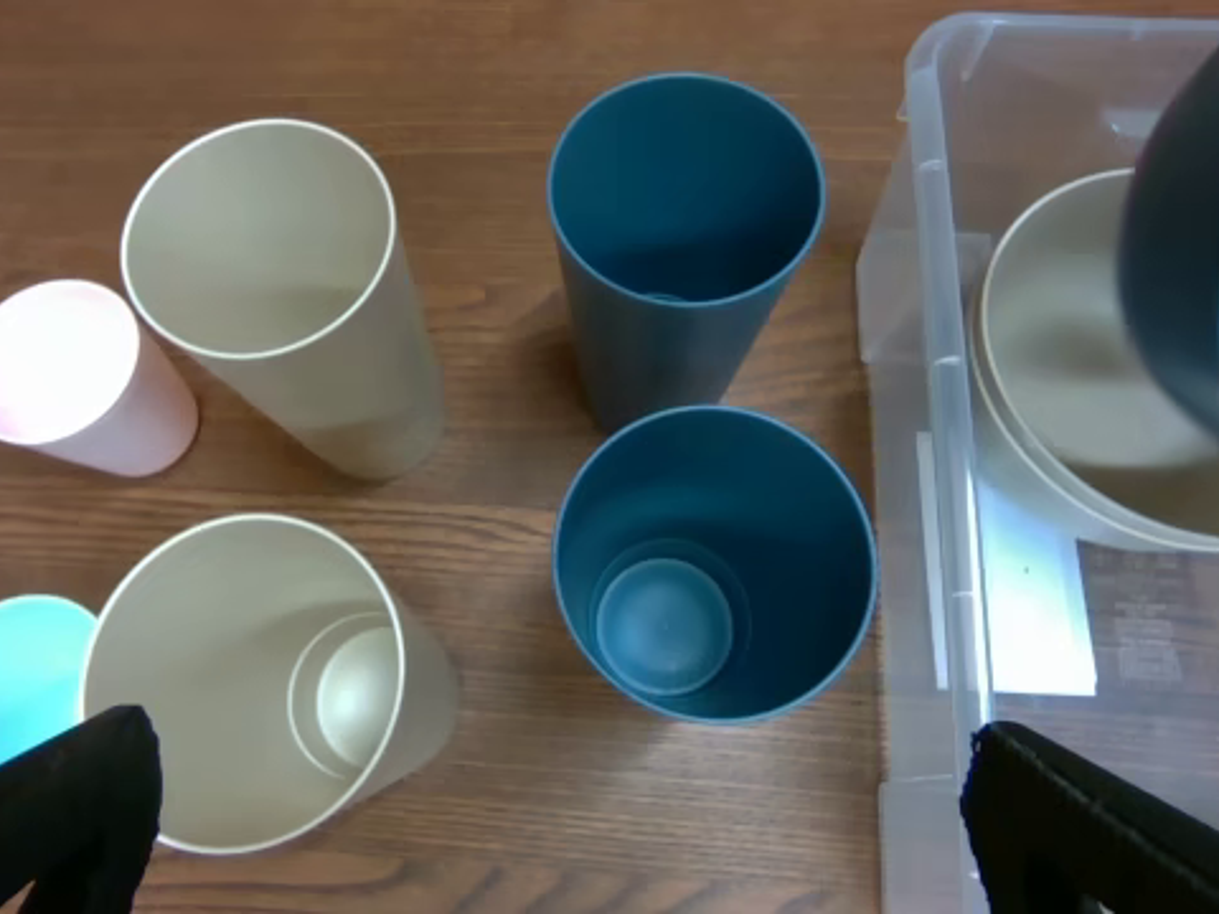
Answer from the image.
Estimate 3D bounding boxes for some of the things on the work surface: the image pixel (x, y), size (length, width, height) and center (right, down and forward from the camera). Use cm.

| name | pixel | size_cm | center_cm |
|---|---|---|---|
| beige cup | [273, 255] | [9.2, 8.7, 16.7] | [-11.7, -4.7, 34.1] |

